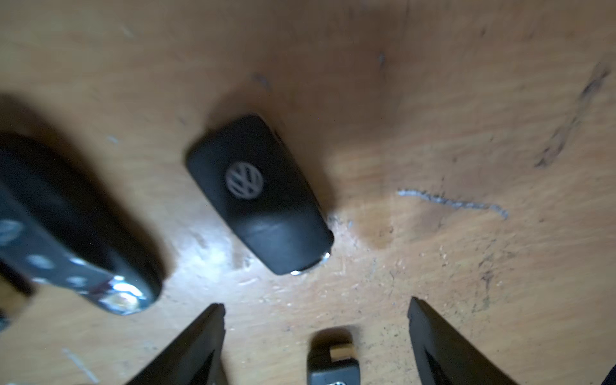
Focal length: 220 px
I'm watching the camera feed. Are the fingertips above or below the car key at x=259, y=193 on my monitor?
below
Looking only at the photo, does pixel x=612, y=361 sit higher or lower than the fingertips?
lower
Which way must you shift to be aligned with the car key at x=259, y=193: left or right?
left
